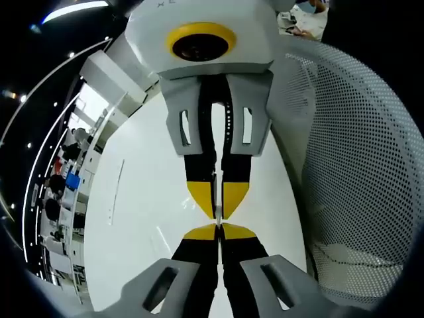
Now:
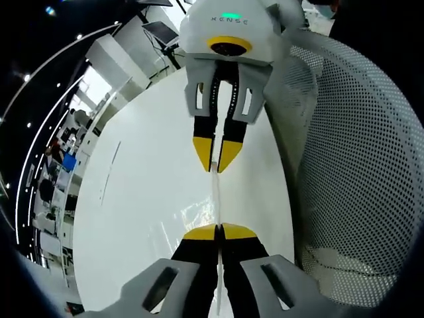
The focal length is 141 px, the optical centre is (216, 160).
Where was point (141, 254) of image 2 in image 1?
hidden
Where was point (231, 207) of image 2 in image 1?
[242, 217]
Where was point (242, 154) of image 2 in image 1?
hidden
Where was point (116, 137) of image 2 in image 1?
[119, 155]
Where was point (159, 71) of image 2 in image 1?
[154, 83]
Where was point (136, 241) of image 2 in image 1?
[151, 257]
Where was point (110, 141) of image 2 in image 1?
[114, 159]
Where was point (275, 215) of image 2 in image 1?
[285, 220]
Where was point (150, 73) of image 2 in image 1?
[145, 87]
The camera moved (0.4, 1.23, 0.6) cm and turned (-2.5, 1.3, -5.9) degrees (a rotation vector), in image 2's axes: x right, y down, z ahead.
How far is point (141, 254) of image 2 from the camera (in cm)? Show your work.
Match in image 1: hidden, so can't triangulate
Depth by eye: about 22.0 cm
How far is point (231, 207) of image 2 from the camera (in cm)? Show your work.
Match in image 1: (242, 217)
Lens distortion: too large to triangulate
Depth by eye: about 20.2 cm
